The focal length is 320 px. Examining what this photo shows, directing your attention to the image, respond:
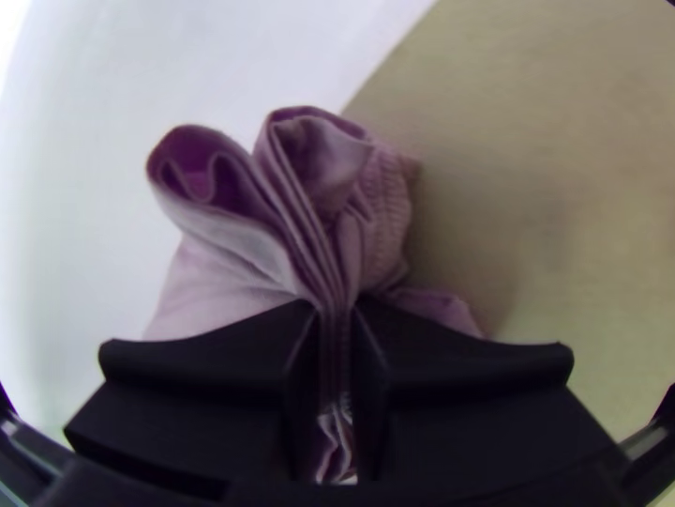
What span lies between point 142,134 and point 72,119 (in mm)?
55

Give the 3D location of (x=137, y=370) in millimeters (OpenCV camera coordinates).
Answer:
(-31, 19, 42)

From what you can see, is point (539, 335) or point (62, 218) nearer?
point (539, 335)

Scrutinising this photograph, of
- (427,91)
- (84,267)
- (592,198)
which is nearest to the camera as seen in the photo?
(592,198)

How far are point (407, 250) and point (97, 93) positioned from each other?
0.659 ft

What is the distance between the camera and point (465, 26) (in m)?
0.106

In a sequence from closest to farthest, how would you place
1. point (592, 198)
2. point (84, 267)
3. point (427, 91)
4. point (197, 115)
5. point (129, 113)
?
point (592, 198) → point (427, 91) → point (129, 113) → point (197, 115) → point (84, 267)

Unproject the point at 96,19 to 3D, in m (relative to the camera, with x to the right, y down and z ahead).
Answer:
(-0.138, -0.125, 0.104)

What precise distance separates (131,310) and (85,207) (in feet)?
0.528

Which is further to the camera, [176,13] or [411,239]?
[176,13]

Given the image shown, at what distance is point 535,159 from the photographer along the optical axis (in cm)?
9.4

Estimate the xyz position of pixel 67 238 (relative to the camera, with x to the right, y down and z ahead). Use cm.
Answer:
(-22.4, -0.5, 19.9)

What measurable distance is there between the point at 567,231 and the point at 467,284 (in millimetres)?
41

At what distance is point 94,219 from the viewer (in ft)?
0.674

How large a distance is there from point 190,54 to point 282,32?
0.067 meters

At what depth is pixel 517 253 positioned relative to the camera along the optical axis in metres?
0.099

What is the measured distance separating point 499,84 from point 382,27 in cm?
7.6

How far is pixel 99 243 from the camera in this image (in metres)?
0.225

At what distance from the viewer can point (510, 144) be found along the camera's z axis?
0.099m

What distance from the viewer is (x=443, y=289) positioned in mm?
114

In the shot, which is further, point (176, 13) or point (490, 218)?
point (176, 13)

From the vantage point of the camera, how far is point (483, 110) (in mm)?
105

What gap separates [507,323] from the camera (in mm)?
100
